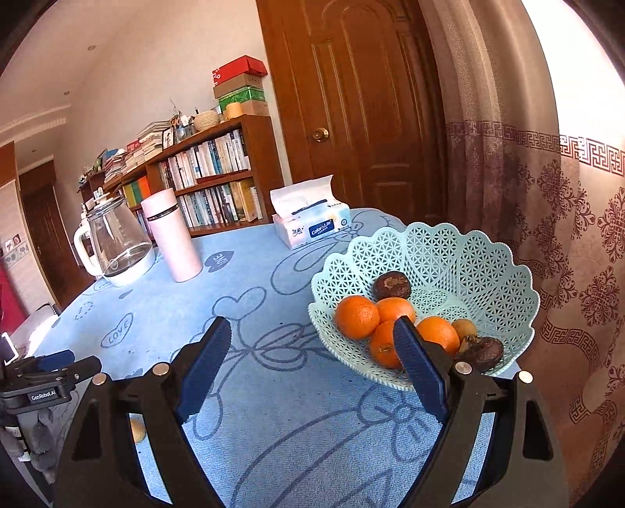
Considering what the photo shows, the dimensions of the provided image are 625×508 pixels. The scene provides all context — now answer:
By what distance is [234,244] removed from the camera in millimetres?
490

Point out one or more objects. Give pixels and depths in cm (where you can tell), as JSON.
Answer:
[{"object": "brass knob", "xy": [320, 135], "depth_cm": 104.2}, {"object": "pale wall", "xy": [129, 78]}, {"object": "panelled wooden door", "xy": [367, 101], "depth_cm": 92.5}, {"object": "patterned curtain", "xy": [554, 203]}]

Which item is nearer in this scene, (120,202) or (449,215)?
(120,202)

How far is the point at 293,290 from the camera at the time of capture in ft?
1.016

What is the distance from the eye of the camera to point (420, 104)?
33.59 inches

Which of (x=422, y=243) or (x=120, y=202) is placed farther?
(x=120, y=202)

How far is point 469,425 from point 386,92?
119.4 cm

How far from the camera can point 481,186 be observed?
23.26 inches

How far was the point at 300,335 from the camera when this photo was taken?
0.241 m

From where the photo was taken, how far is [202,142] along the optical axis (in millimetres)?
1097

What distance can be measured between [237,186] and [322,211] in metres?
0.849

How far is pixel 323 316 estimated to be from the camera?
0.684 feet

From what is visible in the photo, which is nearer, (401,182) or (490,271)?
(490,271)

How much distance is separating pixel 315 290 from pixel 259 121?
1053mm

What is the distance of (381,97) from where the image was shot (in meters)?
0.895

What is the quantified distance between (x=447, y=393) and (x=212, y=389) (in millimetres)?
207

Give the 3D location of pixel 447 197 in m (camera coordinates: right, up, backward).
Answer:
(0.667, 0.287, -1.009)

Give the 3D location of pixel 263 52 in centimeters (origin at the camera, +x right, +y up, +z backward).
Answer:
(-24.8, 108.2, -91.5)
